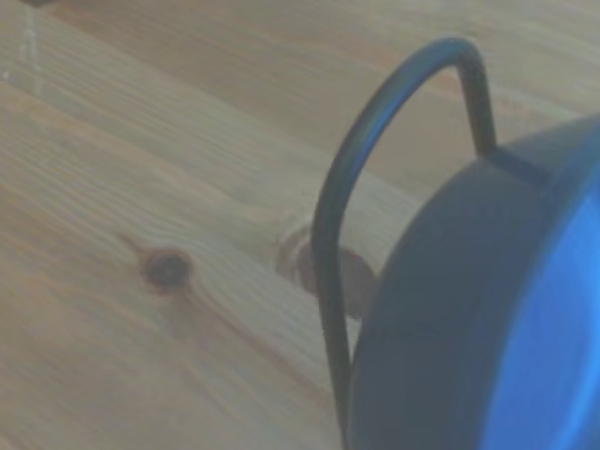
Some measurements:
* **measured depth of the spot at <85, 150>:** 31.3 centimetres
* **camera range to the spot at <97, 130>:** 31.6 centimetres
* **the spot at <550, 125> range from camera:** 27.9 centimetres
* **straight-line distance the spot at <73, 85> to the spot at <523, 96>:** 17.1 centimetres
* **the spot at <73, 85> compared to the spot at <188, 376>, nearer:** the spot at <188, 376>
